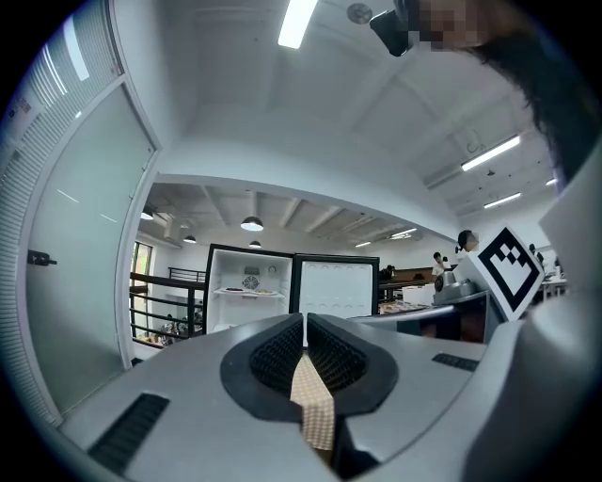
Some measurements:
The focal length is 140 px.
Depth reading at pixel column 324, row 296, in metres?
I'd say 0.61 m.
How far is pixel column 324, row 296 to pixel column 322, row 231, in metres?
4.81 m or so.
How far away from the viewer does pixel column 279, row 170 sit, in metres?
Roughly 1.68 m.
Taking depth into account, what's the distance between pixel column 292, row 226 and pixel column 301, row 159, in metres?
Just about 3.58 m.
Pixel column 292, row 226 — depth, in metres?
Pixel column 292, row 226 sits about 5.34 m away.
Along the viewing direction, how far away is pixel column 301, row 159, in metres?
Depth: 1.82 m.
